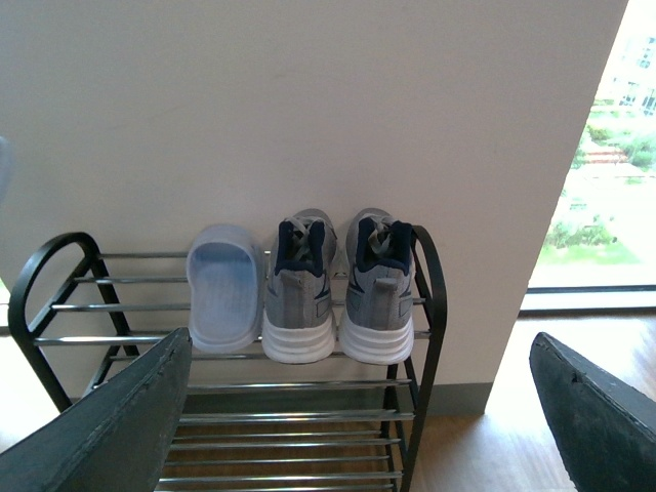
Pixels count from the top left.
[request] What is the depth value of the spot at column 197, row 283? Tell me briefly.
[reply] Looks like 20.0 inches.
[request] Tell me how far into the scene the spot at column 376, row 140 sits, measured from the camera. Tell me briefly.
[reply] 22.1 inches.
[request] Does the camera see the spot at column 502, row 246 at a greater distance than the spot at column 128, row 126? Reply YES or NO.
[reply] YES
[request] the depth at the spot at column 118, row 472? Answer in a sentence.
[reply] The camera is 2.8 inches from the spot at column 118, row 472.
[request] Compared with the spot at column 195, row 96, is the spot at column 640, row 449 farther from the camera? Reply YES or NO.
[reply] NO
